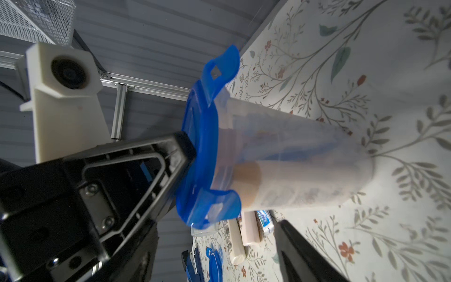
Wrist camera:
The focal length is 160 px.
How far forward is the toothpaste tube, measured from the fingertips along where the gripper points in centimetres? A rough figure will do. 10
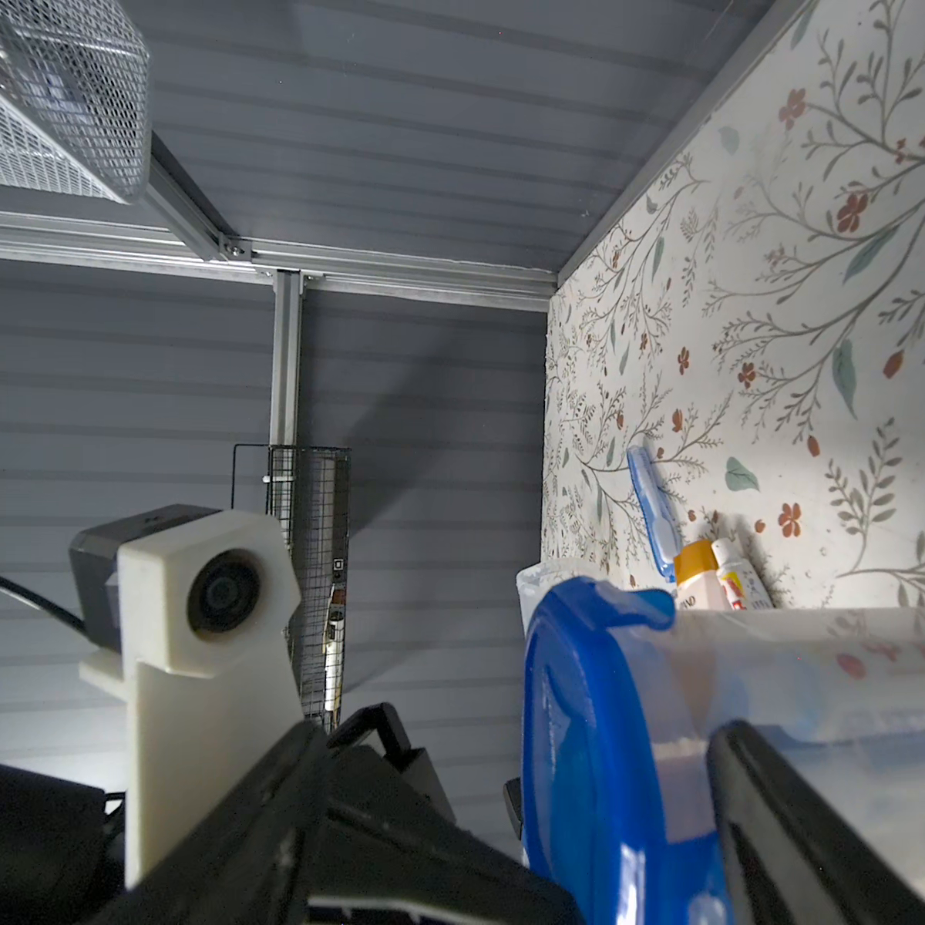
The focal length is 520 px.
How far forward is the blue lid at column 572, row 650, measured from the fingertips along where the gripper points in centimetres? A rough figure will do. 2
